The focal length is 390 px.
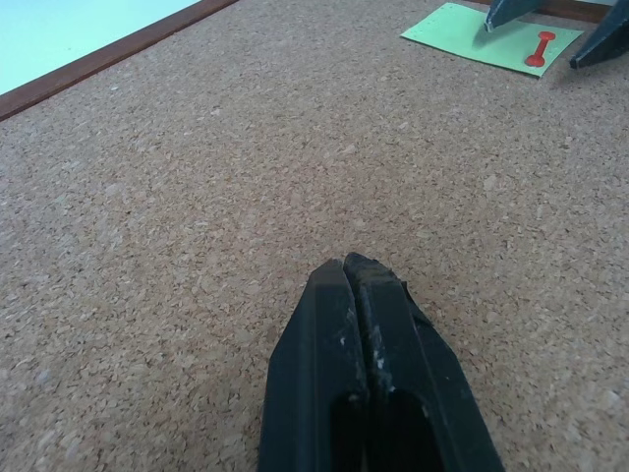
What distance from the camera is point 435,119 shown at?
150 mm

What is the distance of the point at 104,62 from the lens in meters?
0.20

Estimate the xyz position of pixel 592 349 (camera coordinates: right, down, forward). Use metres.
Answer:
(0.067, 0.027, 0.092)

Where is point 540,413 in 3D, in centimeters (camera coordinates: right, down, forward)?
(5.0, 3.9, 8.4)

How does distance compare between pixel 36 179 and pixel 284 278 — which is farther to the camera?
pixel 36 179

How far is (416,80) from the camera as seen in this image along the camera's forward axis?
16.8 centimetres

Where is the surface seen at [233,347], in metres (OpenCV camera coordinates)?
(-0.021, 0.028, 0.098)

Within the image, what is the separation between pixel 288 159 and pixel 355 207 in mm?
33

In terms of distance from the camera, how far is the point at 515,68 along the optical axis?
16.9 cm

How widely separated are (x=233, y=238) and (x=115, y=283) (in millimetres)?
36

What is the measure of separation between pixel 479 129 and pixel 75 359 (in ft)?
0.49

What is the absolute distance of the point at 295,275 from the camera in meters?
0.11

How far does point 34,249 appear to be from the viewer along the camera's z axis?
0.12 m

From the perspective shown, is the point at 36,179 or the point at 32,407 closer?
the point at 32,407

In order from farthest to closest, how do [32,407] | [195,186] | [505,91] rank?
[505,91]
[195,186]
[32,407]

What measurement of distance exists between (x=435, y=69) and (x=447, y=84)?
13 millimetres

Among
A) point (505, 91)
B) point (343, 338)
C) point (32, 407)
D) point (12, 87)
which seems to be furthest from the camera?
point (12, 87)

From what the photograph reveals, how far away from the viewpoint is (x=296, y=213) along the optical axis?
12.4 centimetres

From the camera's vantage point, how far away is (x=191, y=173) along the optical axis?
139mm

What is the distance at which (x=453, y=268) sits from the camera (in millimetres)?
108

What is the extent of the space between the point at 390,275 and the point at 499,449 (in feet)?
0.14

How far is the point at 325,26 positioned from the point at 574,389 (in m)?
0.20

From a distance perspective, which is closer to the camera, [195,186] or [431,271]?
[431,271]
